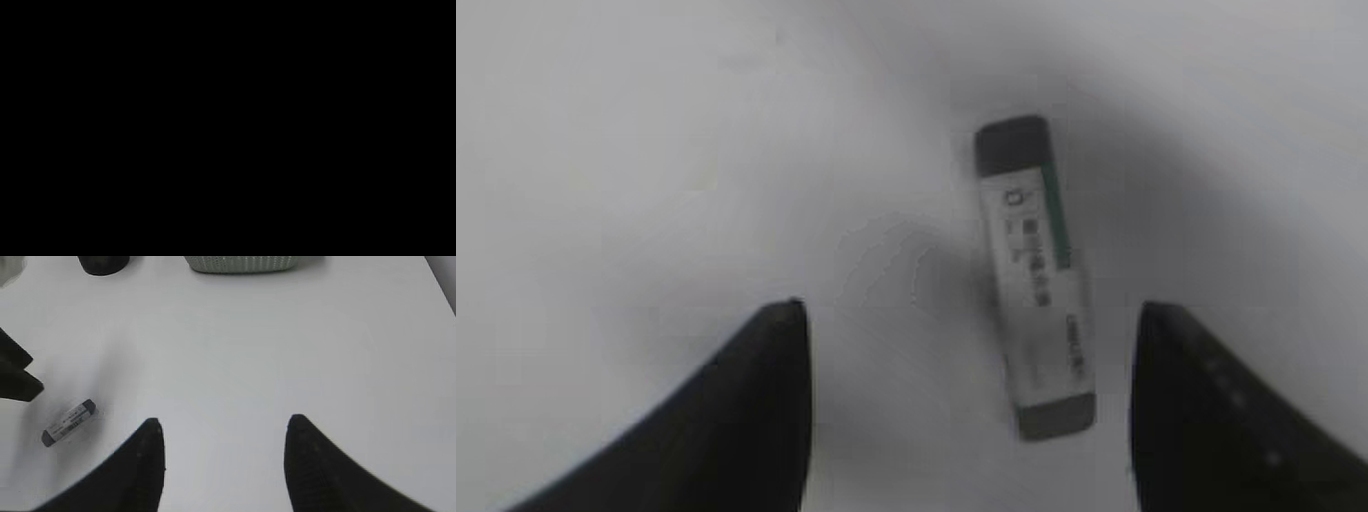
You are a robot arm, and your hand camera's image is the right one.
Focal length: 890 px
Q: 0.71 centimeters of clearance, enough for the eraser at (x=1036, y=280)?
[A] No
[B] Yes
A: A
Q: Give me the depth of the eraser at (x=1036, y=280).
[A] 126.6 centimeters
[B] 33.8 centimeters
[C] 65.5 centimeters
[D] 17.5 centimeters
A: D
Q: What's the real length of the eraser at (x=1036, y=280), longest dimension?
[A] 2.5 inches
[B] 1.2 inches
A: A
